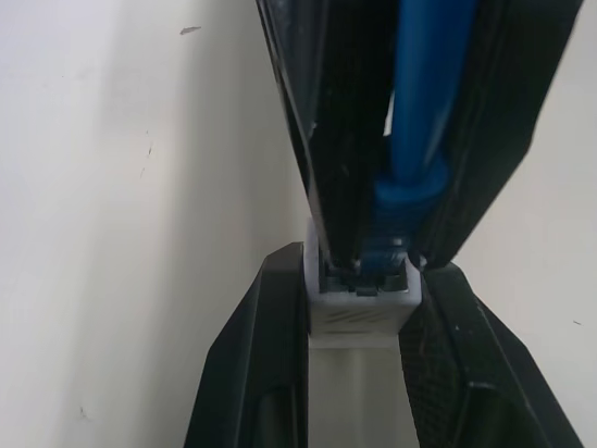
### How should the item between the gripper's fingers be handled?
It should be held with steady, moderate pressure on its opposite sides so that it neither slips nor becomes damaged.

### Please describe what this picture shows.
The picture shows a close view of dark gripper fingers around a small whitish block, with a black and blue part above it and a pale, lightly marked surface behind.

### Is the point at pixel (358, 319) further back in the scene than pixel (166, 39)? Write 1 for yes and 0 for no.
0

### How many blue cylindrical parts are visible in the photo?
There is one blue cylindrical part visible.

